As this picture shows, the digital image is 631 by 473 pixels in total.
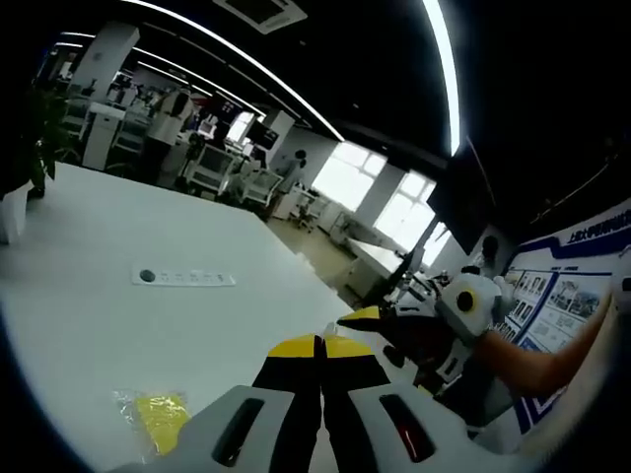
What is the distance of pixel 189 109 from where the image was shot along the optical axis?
1.786 metres

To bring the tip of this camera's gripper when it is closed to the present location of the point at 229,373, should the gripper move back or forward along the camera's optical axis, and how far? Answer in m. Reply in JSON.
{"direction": "forward", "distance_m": 0.169}

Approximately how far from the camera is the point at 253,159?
10.488ft

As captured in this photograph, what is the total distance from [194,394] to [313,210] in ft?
15.425

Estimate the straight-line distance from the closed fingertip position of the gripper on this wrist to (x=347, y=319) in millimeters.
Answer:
104

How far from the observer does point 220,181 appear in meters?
2.377

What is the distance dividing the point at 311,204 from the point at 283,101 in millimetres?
3239

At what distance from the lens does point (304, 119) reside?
5.721 meters

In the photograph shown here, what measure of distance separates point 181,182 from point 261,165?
1280 mm

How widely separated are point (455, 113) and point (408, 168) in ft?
10.654

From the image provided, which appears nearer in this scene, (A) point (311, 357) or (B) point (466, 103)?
(A) point (311, 357)

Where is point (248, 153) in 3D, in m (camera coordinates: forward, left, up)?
(3.327, 1.246, 1.476)

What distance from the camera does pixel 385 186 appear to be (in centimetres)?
495.4

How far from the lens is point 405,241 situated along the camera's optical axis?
454.0 cm

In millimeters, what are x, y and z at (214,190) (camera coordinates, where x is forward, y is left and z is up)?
(2393, 1349, 593)

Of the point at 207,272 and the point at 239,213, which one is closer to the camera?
the point at 207,272

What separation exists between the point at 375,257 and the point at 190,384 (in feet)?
6.937

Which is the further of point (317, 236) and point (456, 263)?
point (317, 236)

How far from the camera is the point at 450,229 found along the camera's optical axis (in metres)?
0.789

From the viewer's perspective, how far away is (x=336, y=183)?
5.564 m

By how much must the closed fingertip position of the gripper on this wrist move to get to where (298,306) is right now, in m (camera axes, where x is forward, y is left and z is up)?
(0.503, 0.064, -0.169)

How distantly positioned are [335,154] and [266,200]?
3.372 metres

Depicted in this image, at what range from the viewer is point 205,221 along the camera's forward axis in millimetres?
759

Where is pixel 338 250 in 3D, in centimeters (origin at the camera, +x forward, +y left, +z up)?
(486.3, -44.5, -32.5)

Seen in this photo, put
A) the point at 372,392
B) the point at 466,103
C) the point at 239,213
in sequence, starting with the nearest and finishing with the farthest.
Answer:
the point at 372,392 → the point at 239,213 → the point at 466,103

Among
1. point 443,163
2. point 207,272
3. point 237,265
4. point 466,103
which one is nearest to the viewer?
point 207,272

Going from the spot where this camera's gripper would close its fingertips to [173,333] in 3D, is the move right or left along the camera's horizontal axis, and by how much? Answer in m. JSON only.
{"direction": "left", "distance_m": 0.272}
